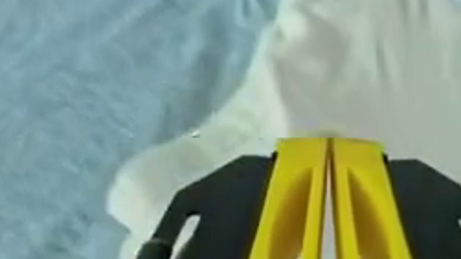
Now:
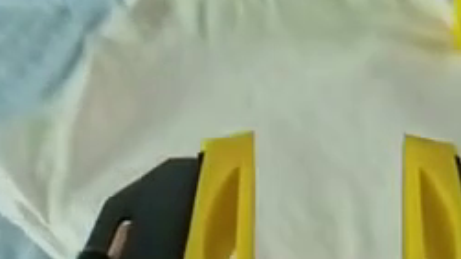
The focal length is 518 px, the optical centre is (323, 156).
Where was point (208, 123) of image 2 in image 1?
hidden
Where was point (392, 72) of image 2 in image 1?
out of view
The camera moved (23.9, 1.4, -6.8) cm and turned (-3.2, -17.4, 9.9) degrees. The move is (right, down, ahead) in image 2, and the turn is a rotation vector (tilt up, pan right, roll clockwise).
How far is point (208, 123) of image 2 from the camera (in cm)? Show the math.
Same point in image 1: hidden, so can't triangulate
Estimated depth ~ 36.3 cm
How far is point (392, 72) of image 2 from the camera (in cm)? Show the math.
Same point in image 1: out of view, so can't triangulate
Estimated depth ~ 38.1 cm
